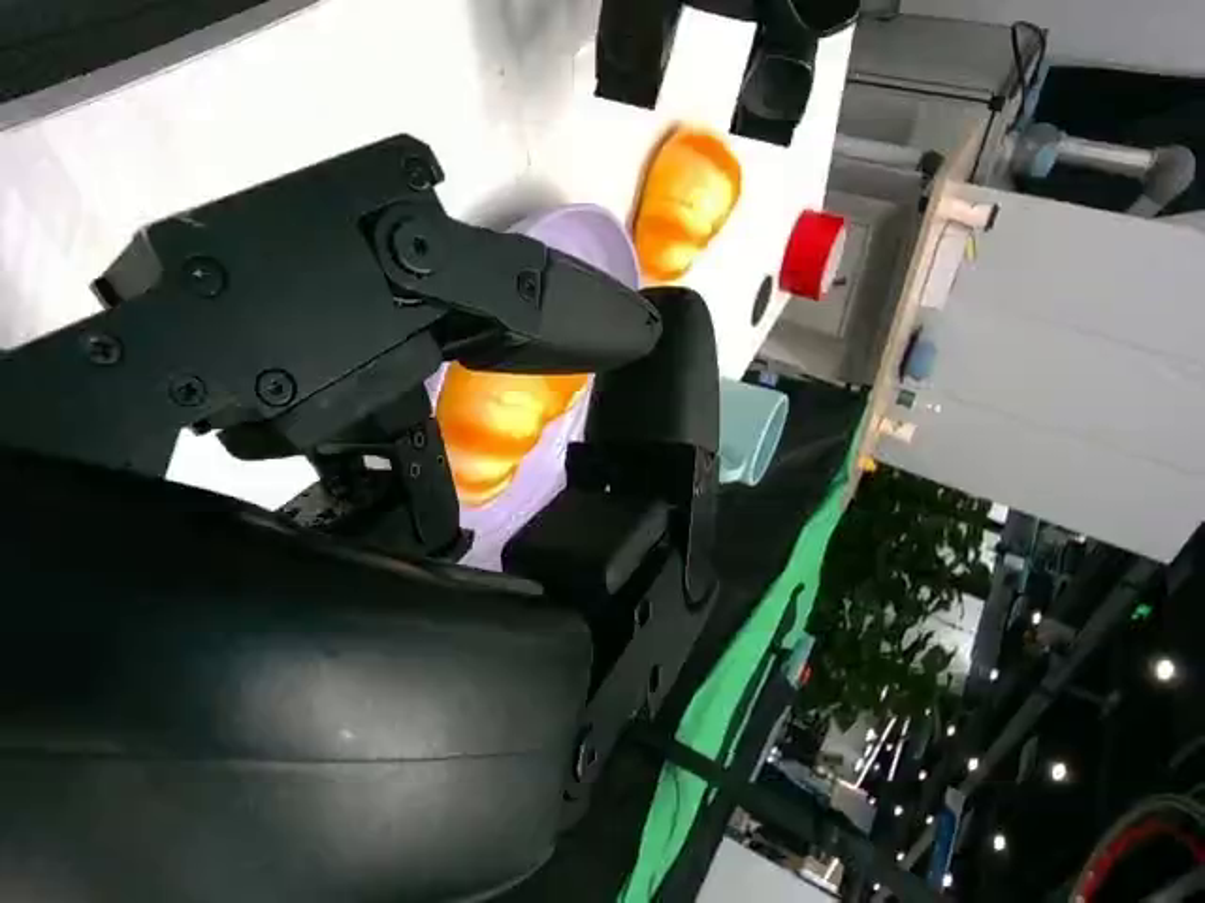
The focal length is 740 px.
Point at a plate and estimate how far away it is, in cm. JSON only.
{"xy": [586, 234], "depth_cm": 38.0}
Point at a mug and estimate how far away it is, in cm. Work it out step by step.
Position in the image: (754, 433)
Endpoints: (749, 486), (755, 386)
Size in the image = sqrt((755 - 749)^2 + (486 - 386)^2) = 100 px
Real size ≈ 7.7 cm
Distance from the camera = focal length * real size / size in the image = 740 * 7.7 / 100 = 57.0 cm
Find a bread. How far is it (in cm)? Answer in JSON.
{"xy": [494, 424], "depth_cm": 31.6}
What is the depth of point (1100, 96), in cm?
230.2
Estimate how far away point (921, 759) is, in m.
4.400
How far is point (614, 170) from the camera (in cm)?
40.9
